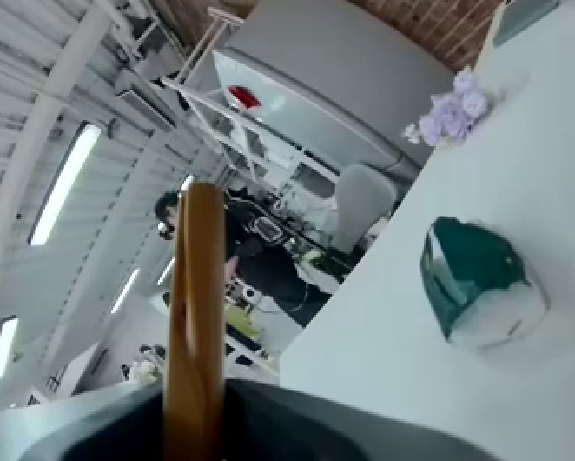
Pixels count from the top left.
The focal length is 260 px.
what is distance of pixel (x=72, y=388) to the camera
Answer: The depth is 10.2 feet.
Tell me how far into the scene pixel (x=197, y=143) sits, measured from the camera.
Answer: 14.5 feet or so.
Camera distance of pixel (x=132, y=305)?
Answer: Roughly 12.1 feet from the viewpoint.
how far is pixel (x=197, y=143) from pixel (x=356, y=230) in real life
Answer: roughly 12.9 feet
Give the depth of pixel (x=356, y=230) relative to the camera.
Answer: The camera is 4.5 feet from pixel (x=356, y=230).
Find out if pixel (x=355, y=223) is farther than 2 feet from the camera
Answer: Yes.
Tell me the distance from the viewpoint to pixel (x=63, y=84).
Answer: Roughly 4.3 feet from the viewpoint.
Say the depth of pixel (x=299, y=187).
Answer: Approximately 8.1 feet.
